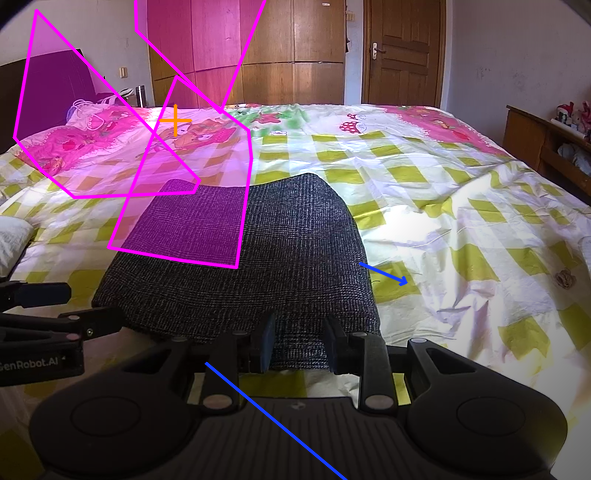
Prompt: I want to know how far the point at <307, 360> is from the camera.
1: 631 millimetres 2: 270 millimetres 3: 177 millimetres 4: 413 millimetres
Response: 3

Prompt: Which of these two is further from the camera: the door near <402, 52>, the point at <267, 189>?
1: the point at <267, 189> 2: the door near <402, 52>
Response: 2

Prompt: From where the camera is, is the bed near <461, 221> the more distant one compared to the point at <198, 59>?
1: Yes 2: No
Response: 2

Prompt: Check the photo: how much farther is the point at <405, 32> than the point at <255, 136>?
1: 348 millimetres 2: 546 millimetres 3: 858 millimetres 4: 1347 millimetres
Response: 4

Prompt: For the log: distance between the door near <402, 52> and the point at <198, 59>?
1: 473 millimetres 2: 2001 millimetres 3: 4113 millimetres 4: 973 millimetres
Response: 2

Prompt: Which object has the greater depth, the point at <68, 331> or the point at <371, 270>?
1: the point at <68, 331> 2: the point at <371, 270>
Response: 2

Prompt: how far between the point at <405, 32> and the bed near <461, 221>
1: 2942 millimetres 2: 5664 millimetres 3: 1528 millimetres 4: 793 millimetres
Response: 1

